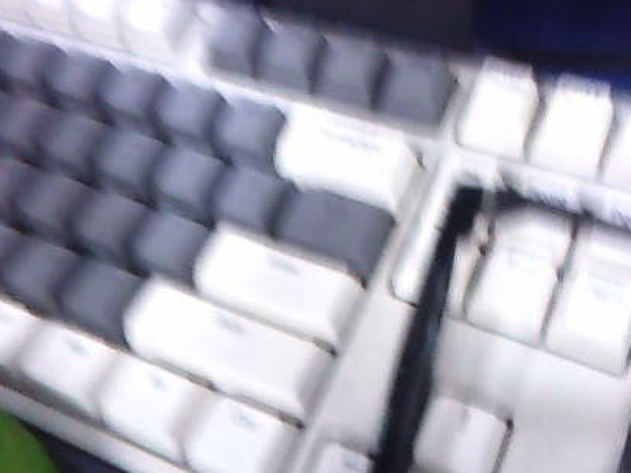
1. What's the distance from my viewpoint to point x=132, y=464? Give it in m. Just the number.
0.167
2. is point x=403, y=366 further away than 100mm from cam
Yes
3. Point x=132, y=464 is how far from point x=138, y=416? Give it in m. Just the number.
0.012
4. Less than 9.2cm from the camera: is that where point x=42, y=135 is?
No
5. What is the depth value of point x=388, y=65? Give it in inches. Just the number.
7.7
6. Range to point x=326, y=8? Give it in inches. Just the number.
8.5
